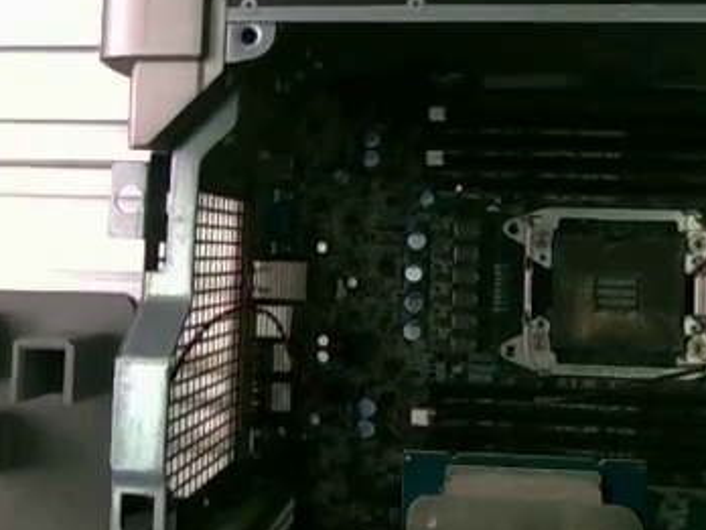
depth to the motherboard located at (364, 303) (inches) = 14.8
